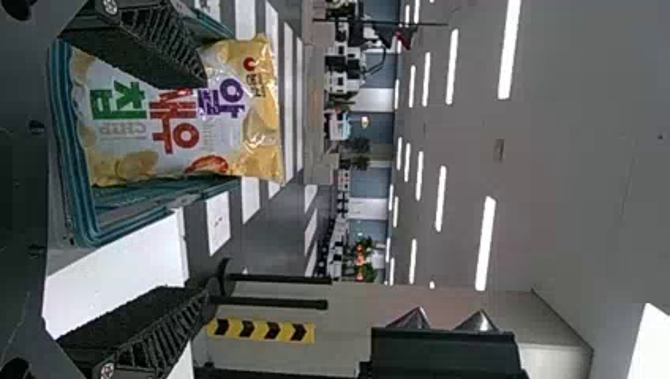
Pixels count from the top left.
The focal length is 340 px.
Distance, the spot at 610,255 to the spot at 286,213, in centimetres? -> 393.1
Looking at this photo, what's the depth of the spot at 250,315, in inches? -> 102.3
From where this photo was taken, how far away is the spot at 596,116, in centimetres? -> 234.6
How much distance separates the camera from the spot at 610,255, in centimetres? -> 216.5
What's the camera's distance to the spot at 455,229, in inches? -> 216.5
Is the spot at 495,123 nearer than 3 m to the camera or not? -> no
